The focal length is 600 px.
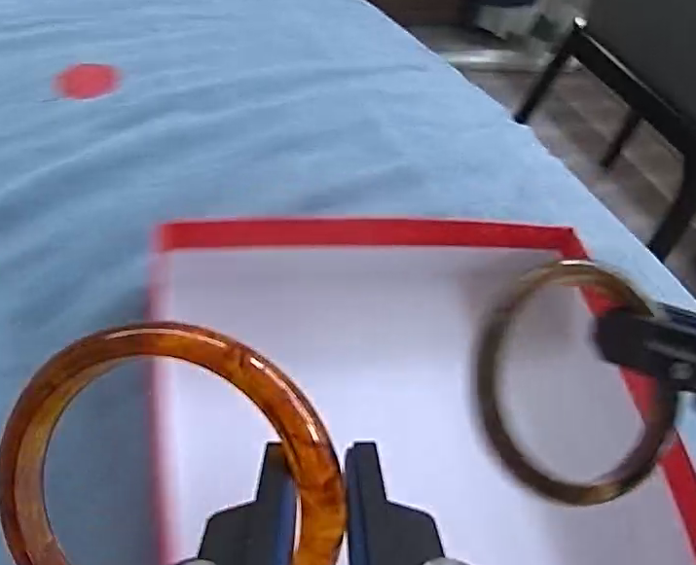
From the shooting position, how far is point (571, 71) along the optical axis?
6.003ft

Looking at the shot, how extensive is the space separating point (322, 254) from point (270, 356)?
0.171 feet

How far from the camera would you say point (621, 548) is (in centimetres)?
22.1

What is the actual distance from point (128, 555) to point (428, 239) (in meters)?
0.188

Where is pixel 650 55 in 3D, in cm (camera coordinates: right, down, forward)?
(49.5, -37.1, 83.7)

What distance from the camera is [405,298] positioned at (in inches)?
11.29

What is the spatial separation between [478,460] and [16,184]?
270 mm

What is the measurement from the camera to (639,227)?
128.6cm

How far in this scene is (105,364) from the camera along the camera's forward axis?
0.113 m

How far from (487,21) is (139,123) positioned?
1.722 metres

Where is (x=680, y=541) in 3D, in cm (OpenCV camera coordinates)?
(14.4, 10.9, 21.0)

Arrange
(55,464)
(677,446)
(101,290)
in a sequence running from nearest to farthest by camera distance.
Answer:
(55,464) < (677,446) < (101,290)

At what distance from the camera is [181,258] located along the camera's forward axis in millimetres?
247

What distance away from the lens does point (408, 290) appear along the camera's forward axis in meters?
0.290

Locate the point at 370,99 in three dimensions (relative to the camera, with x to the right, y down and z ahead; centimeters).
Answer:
(1.6, -12.8, 40.7)

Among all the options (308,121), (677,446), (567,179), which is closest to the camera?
(677,446)

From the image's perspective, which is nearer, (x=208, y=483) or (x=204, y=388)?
(x=208, y=483)

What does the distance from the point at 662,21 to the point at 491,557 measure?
89.5cm

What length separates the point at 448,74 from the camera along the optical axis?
498 mm

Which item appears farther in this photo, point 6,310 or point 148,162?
point 148,162

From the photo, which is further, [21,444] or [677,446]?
[677,446]

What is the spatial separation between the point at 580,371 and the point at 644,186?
4.465 feet

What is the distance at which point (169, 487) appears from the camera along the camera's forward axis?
178 millimetres
